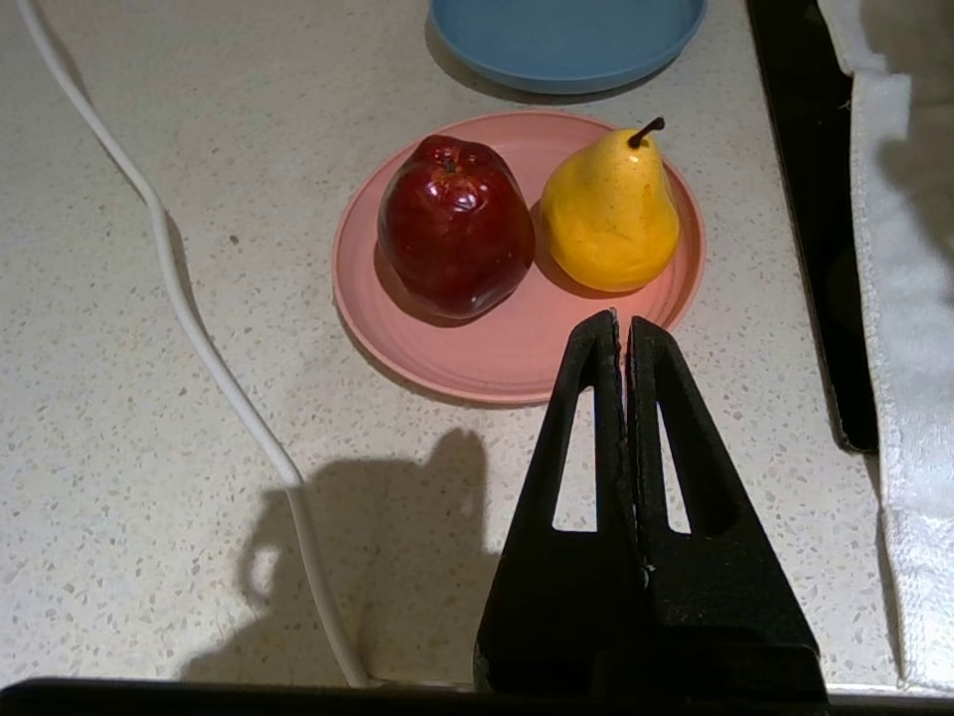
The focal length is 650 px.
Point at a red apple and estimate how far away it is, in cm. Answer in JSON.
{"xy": [455, 228], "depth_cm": 28.0}
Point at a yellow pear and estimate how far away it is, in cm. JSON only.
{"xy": [609, 213], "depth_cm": 31.2}
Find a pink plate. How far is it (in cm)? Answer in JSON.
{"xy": [510, 349], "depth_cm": 33.2}
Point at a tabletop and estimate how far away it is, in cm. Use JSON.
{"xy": [93, 418], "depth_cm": 32.4}
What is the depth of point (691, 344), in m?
0.328
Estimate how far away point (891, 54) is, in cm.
41.8
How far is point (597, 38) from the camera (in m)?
0.450
